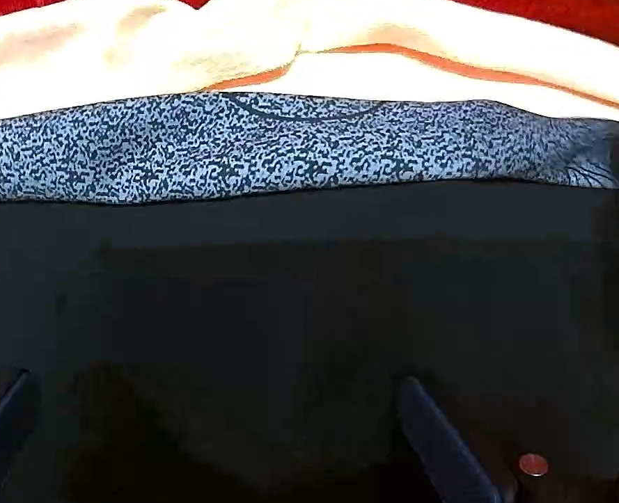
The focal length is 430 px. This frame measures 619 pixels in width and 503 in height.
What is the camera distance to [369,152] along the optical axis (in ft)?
0.482

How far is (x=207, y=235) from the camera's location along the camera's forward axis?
143 mm

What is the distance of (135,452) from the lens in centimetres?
11.7

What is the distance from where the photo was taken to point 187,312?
5.30 inches

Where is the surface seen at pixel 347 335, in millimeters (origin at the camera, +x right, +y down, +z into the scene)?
(13, 27, 136)

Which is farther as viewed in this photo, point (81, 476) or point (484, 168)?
point (484, 168)

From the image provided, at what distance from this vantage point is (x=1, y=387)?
3.54 inches

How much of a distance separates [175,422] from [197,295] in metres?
0.042

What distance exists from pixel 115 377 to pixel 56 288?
0.038 meters

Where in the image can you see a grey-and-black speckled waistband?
(185, 152)

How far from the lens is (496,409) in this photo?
126 millimetres

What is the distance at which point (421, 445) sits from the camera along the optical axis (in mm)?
109

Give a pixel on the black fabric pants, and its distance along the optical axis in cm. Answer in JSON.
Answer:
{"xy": [143, 316], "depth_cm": 13.2}

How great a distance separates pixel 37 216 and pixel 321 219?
4.09 inches

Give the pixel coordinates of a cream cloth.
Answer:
[143,51]

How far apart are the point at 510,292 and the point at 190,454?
0.402 feet

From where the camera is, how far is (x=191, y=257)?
14.0cm

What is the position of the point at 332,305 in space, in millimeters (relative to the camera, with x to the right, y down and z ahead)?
(8, 17, 139)
